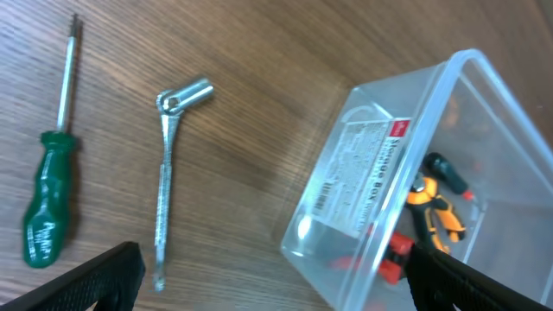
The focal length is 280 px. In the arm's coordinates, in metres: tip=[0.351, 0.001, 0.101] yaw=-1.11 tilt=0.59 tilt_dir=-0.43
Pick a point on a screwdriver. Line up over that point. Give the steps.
Screwdriver: at (47, 214)
Going straight down, the gripper lands at: (199, 189)
Offset right in the image: about -0.082 m
Offset up in the image: about -0.002 m
Image right, in the arm's axes = (cos(yaw), sin(yaw)) = (cos(-1.11), sin(-1.11)) = (0.445, -0.896)
Image up, in the arm's axes = (-sin(yaw), cos(yaw)) = (0.896, 0.445)
Move = offset right * image right + offset up * image up = -0.082 * (0.445, -0.896) + (-0.002) * (0.896, 0.445) = (-0.038, 0.073) m
Goal = tip + move = (0.351, 0.001) + (-0.038, 0.073) = (0.313, 0.074) m
Distance to move = sqrt((-0.038)^2 + 0.073^2) = 0.082 m
Lined up before the move (within 0.02 m)? 0.082 >= 0.02, so no
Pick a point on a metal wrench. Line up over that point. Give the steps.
Metal wrench: at (175, 99)
Going straight down, the gripper lands at: (199, 189)
Offset right in the image: about -0.017 m
Offset up in the image: about 0.061 m
Image right, in the arm's axes = (cos(yaw), sin(yaw)) = (cos(-1.11), sin(-1.11)) = (0.445, -0.896)
Image up, in the arm's axes = (-sin(yaw), cos(yaw)) = (0.896, 0.445)
Move = offset right * image right + offset up * image up = -0.017 * (0.445, -0.896) + 0.061 * (0.896, 0.445) = (0.047, 0.042) m
Goal = tip + move = (0.351, 0.001) + (0.047, 0.042) = (0.398, 0.043) m
Distance to move = sqrt(0.047^2 + 0.042^2) = 0.063 m
Lined up before the move (within 0.02 m)? 0.063 >= 0.02, so no
